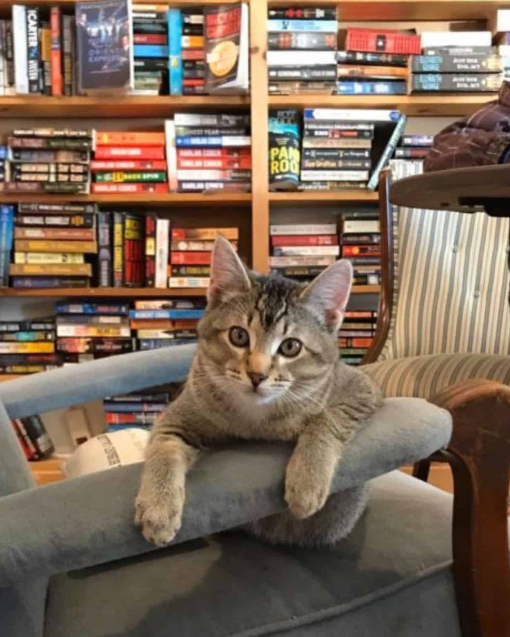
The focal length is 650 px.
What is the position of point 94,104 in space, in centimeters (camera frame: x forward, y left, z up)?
(215, 54, 72)

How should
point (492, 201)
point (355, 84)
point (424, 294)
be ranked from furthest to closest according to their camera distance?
point (355, 84)
point (424, 294)
point (492, 201)

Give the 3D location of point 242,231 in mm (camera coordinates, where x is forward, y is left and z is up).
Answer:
(2390, 48, 324)

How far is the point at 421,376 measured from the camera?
1.32m

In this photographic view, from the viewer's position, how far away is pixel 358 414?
734mm

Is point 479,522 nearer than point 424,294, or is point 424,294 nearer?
point 479,522

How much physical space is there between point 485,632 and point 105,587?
0.41 meters

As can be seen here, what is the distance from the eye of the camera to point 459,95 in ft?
7.04

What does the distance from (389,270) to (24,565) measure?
131 centimetres

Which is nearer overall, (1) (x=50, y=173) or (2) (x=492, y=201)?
(2) (x=492, y=201)

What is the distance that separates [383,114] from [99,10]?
3.24 ft

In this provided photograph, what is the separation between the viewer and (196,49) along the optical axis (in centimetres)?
214

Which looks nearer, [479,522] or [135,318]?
[479,522]

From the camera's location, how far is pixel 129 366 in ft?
3.48

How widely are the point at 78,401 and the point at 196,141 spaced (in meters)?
1.39

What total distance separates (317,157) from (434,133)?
18.7 inches

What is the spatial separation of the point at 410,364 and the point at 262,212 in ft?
3.11

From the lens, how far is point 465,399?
0.65 metres

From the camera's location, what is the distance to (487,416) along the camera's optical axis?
0.65m

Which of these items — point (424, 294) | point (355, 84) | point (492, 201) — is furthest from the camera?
point (355, 84)

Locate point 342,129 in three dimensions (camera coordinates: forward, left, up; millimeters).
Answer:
(2185, -296, 641)

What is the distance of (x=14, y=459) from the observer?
814mm

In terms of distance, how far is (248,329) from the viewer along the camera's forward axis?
81 centimetres
